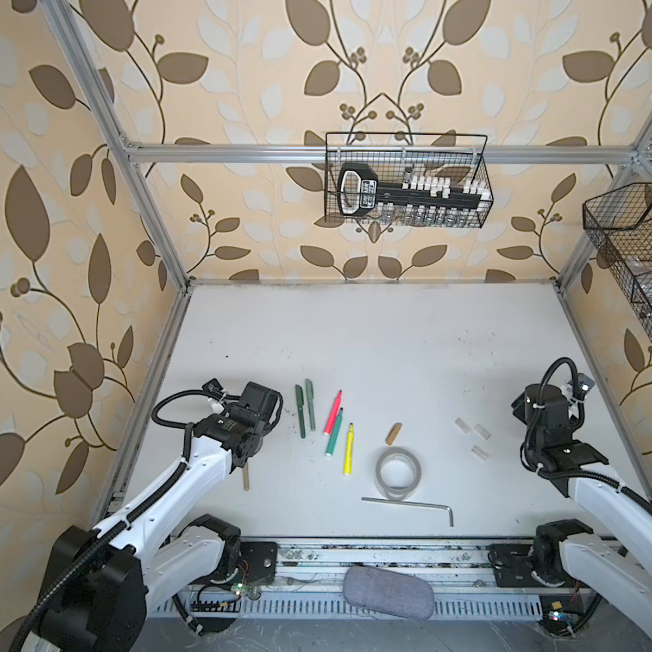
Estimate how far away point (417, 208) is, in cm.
88.2
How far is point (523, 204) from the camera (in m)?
1.050
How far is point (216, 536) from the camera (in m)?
0.643
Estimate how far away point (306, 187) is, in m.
1.016
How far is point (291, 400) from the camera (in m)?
0.973
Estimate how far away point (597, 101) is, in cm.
85.5
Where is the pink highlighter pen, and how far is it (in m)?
(329, 425), 0.924 m
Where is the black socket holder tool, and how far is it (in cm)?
(360, 193), 85.2 cm
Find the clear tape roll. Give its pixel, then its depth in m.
(399, 472), 0.863 m
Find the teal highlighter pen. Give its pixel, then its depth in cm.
(338, 421), 93.8 cm
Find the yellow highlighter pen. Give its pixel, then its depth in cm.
(349, 451), 89.0 cm
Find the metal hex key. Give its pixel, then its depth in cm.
(412, 503), 82.3 cm
